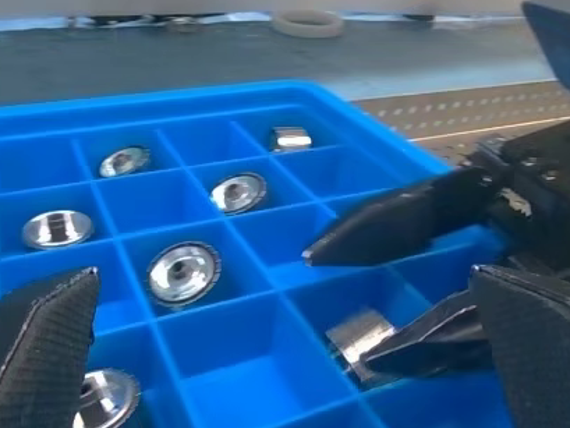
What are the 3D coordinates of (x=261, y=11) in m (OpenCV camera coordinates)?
(-0.032, -0.267, 0.732)

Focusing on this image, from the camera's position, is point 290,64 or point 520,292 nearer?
point 520,292

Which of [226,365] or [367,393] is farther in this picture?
[226,365]

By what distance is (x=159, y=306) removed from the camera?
22.9 centimetres

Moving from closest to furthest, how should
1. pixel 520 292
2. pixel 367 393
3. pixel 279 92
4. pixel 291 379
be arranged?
pixel 520 292, pixel 367 393, pixel 291 379, pixel 279 92

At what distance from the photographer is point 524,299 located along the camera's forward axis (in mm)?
91

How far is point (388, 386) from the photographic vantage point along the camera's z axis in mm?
182

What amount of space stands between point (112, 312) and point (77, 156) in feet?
0.379

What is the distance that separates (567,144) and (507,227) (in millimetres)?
35

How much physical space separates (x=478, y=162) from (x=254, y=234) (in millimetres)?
106

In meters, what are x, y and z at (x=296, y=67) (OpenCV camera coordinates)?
(0.011, -0.158, 0.603)

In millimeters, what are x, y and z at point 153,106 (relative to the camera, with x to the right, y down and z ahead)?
(-81, -67, 337)

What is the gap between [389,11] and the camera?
0.799m

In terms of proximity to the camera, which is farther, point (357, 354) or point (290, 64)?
point (290, 64)

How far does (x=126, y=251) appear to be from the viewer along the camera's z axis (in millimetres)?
238

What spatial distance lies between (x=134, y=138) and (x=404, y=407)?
8.89 inches

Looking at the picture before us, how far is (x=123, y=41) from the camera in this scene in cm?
63.5

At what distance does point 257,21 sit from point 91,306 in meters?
0.703

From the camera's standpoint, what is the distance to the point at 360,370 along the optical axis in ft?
0.638

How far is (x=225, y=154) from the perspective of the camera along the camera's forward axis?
0.356 meters

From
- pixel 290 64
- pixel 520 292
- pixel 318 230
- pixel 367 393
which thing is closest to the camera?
pixel 520 292

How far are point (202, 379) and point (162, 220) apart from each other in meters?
0.110

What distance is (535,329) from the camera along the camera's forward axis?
88mm
